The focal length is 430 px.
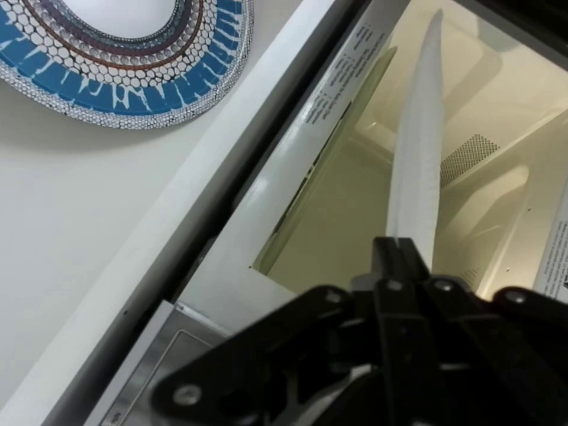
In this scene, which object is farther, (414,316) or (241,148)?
(241,148)

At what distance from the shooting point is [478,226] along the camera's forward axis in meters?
0.525

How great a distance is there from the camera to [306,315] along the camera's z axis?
11.0 cm

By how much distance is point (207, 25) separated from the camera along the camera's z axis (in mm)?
694

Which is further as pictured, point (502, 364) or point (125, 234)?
point (125, 234)

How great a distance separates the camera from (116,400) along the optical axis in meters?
0.228

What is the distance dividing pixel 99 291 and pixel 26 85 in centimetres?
42.8

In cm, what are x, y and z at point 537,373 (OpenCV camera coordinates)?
(4.8, 3.1, 8.0)

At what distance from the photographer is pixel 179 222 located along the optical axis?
24.9cm

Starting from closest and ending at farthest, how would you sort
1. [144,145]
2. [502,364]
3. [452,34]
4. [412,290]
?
[502,364], [412,290], [452,34], [144,145]

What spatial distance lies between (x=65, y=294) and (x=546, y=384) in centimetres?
62.0

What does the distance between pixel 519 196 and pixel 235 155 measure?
12.37 inches

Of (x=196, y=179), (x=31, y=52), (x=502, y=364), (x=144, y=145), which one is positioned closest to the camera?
(x=502, y=364)

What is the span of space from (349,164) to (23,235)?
18.24 inches

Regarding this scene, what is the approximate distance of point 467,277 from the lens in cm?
49.7

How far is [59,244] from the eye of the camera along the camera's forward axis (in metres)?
0.606

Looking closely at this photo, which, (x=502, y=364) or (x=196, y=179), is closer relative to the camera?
(x=502, y=364)

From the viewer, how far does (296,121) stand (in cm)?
33.6

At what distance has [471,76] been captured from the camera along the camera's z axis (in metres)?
0.467

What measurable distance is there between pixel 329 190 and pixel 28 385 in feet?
1.604

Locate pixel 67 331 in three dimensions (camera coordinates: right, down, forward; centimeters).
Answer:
(-10.7, 5.9, 22.2)

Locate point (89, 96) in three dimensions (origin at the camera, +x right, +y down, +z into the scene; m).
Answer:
(-0.258, -0.155, 0.596)

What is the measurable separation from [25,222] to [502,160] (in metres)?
0.621
